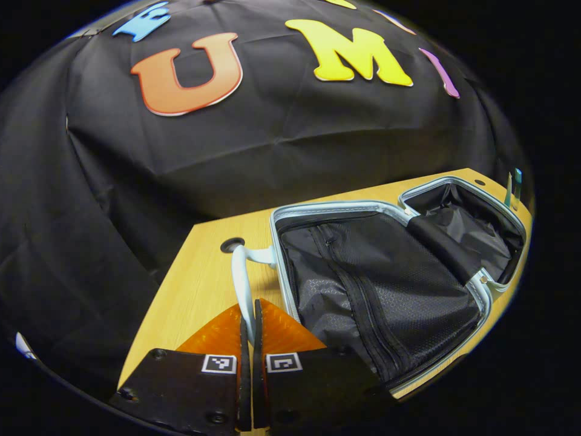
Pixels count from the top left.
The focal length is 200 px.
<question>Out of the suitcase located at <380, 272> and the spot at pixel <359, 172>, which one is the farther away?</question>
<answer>The spot at pixel <359, 172></answer>
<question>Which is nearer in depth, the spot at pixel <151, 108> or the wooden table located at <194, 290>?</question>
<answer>The wooden table located at <194, 290></answer>
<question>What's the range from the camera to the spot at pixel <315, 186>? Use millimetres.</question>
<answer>About 464 millimetres</answer>
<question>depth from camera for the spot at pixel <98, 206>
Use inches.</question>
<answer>About 12.1 inches</answer>
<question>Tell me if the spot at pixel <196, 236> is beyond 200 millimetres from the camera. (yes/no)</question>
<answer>Yes</answer>
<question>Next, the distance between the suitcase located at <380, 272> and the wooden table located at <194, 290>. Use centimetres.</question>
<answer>About 26.6 centimetres</answer>
